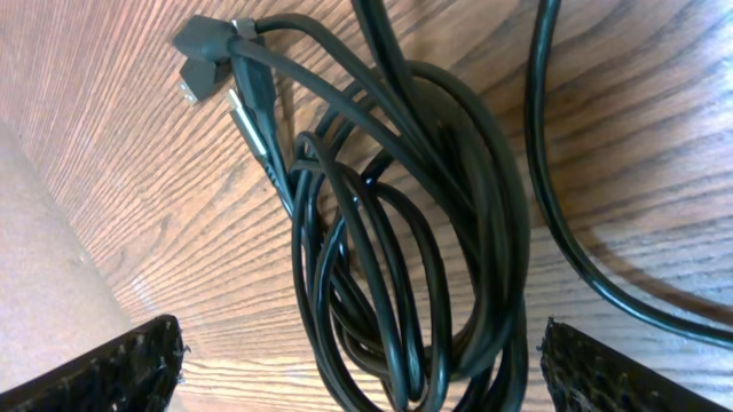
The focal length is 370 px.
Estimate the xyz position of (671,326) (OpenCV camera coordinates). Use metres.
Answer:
(0.085, 0.034, 0.104)

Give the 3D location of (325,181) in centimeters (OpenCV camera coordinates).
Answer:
(-1.8, -1.1, 16.4)

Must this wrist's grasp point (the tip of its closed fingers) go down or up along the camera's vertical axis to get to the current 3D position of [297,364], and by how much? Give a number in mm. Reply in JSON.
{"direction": "down", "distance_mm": 70}

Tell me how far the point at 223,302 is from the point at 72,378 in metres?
0.217

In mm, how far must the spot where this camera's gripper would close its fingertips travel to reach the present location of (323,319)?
34

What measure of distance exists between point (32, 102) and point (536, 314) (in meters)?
0.428

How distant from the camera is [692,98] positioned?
88 millimetres

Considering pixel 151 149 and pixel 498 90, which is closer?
pixel 498 90

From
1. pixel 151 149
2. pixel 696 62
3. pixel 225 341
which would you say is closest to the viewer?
pixel 696 62

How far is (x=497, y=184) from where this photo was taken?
0.235 ft

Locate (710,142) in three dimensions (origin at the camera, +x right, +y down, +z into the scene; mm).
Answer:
(82, -15, 89)

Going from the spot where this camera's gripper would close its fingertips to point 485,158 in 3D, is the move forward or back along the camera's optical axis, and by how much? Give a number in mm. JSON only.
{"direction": "back", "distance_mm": 21}

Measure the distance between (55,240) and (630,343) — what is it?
0.505 meters

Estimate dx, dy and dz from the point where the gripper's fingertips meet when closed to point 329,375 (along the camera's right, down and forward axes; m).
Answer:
(-0.011, 0.021, 0.025)

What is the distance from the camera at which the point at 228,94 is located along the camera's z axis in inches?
5.81

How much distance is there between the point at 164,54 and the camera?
7.69 inches

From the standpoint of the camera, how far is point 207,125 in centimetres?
19.7

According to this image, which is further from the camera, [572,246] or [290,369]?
[290,369]

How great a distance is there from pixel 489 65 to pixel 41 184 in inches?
19.21

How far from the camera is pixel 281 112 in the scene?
6.47 inches

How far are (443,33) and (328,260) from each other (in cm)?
8.2

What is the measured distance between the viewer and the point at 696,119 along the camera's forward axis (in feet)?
0.290

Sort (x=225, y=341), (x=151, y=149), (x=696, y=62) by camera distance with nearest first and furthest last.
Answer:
1. (x=696, y=62)
2. (x=151, y=149)
3. (x=225, y=341)

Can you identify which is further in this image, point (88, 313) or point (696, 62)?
point (88, 313)

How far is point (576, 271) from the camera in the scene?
0.363 ft

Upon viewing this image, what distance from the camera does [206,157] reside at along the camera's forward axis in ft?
0.687

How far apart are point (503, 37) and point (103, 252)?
0.426 metres
